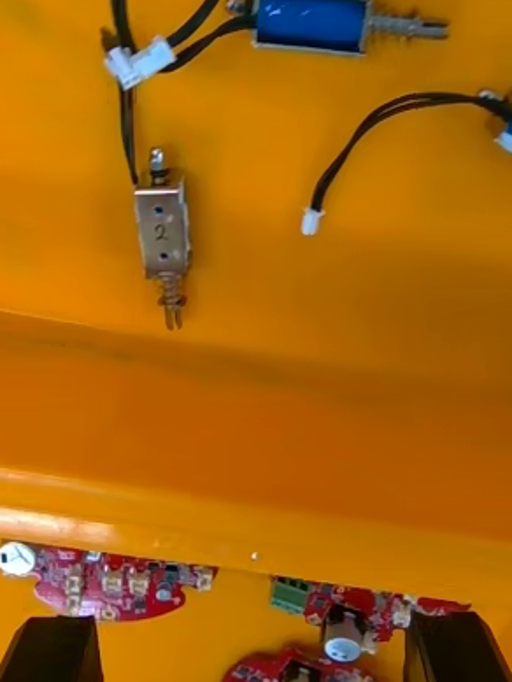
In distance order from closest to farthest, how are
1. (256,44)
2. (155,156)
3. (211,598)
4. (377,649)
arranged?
1. (256,44)
2. (155,156)
3. (211,598)
4. (377,649)

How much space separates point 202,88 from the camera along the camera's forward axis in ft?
0.636

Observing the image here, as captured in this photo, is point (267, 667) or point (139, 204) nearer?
point (139, 204)

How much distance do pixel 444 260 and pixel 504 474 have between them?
7.4cm

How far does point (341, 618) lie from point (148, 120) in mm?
231

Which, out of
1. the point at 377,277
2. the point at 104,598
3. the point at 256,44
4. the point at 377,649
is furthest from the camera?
the point at 377,649

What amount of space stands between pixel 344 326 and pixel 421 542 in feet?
0.247

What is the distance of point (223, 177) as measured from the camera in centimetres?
21.0

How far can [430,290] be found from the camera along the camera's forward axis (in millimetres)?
232

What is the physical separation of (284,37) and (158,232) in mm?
66

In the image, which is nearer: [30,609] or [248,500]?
[248,500]

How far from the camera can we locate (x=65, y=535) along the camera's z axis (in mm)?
205

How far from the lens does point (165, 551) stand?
21.0 cm

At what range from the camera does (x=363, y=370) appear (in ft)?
0.822

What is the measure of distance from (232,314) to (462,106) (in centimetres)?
9.9

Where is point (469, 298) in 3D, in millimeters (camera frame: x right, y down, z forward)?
(72, -14, 234)

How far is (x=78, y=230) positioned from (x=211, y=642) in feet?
0.746

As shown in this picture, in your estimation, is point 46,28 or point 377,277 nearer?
point 46,28

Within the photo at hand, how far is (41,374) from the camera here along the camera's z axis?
22.3 cm

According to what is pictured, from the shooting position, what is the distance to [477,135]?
201 mm

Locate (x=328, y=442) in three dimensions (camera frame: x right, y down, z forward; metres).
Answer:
(0.024, 0.033, 0.225)

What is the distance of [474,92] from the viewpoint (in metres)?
0.193

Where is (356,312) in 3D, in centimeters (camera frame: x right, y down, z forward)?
(3.5, -1.0, 23.8)
